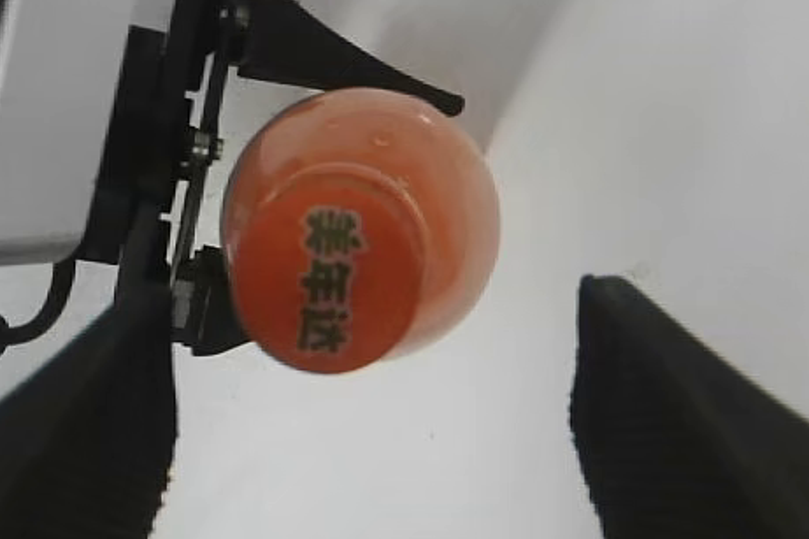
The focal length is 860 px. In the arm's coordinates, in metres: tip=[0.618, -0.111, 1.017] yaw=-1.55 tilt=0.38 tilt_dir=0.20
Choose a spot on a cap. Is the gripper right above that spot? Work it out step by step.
Cap: pixel (332, 278)
Going straight down, the gripper lands at: (382, 322)
Offset right in the image ≈ -0.008 m
Offset up in the image ≈ 0.007 m
Image right, in the arm's axes = (cos(yaw), sin(yaw)) = (cos(-1.55), sin(-1.55)) = (0.021, -1.000)
Image up, in the arm's axes = (-sin(yaw), cos(yaw)) = (1.000, 0.021)
Move = offset right · image right + offset up · image up = -0.008 · (0.021, -1.000) + 0.007 · (1.000, 0.021) = (0.007, 0.008) m
Goal = tip + move = (0.618, -0.111) + (0.007, 0.008) = (0.625, -0.103) m
Length of the move = √(0.007² + 0.008²) = 0.011 m
Lined up (within 0.02 m)? 0.011 < 0.02, so yes
